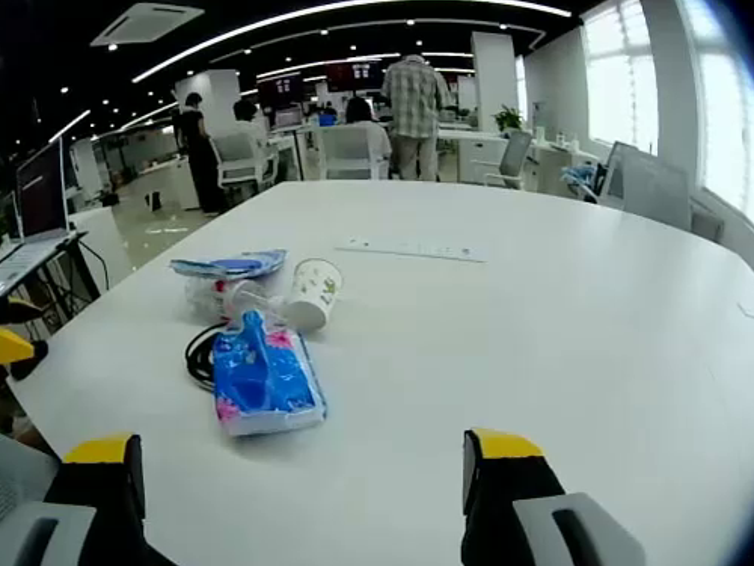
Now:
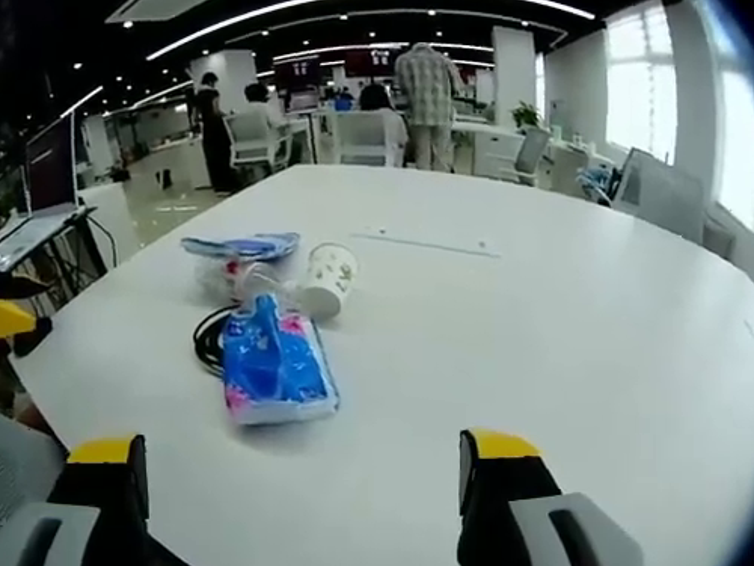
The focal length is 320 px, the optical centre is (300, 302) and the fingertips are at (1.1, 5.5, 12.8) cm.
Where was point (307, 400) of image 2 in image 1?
[294, 410]
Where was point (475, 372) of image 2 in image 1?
[464, 374]
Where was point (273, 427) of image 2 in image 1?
[264, 437]
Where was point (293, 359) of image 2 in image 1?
[280, 372]
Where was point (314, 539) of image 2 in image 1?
[308, 543]
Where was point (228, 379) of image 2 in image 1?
[219, 393]
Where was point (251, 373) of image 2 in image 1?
[240, 386]
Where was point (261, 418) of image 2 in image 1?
[251, 429]
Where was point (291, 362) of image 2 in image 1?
[279, 374]
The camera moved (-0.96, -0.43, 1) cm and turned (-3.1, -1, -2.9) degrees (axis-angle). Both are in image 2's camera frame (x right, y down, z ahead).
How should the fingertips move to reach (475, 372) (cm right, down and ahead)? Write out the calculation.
Same point in image 1: (464, 374)
Lens distortion: too large to triangulate
Depth by eye ≈ 29.0 cm
Right of the camera ≈ 18.2 cm
Down from the camera ≈ 7.2 cm
Offset = (right, down, depth) - fingertips = (18.2, 7.2, 29.0) - (1.1, 5.5, 12.8) = (17.1, 1.7, 16.2) cm
Between the fingers? no
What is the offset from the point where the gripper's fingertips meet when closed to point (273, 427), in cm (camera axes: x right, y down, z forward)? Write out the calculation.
Same point in image 1: (264, 437)
Lens distortion: too large to triangulate
Depth by eye ≈ 27.4 cm
Right of the camera ≈ -2.4 cm
Down from the camera ≈ 11.4 cm
Offset = (right, down, depth) - fingertips = (-2.4, 11.4, 27.4) - (1.1, 5.5, 12.8) = (-3.5, 5.9, 14.6) cm
Between the fingers? no
